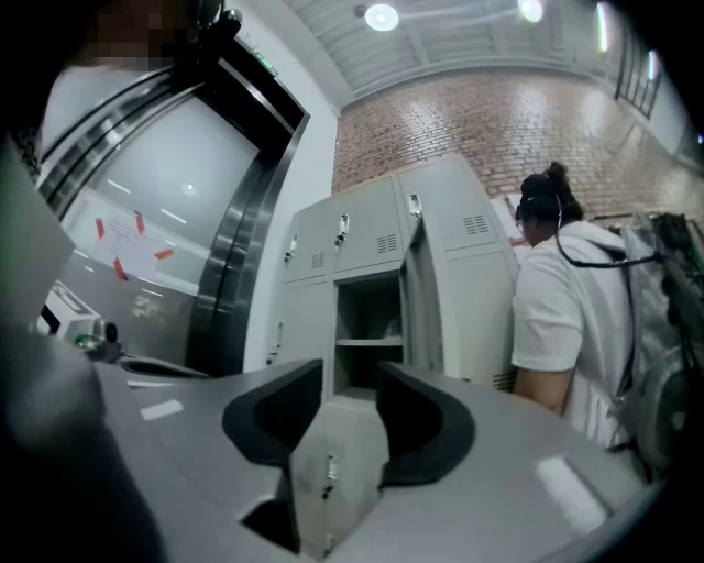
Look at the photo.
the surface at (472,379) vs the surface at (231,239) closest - the surface at (472,379)
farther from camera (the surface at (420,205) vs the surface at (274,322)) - the surface at (274,322)
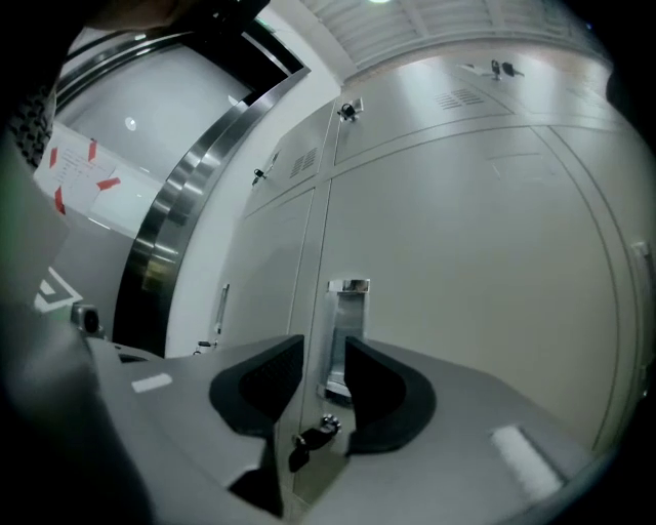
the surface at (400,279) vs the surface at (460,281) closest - the surface at (460,281)
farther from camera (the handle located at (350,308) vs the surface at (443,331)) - the handle located at (350,308)
